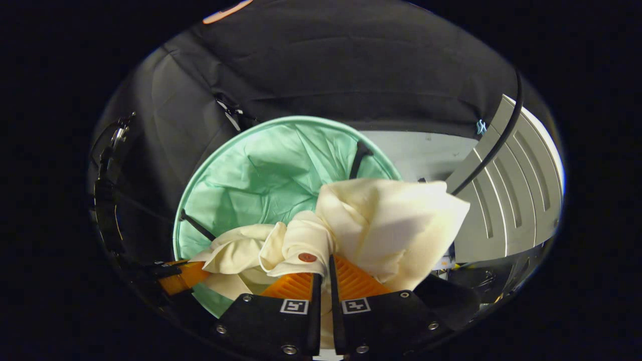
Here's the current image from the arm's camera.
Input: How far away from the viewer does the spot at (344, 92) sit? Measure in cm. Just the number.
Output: 68.0
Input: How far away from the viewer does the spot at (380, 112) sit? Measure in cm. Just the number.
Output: 78.2
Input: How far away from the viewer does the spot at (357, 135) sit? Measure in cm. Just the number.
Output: 18.7
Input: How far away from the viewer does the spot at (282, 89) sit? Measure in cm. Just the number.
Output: 67.1
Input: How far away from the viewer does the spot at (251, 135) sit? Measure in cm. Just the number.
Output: 26.4
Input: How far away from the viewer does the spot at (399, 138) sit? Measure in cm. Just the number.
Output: 82.0
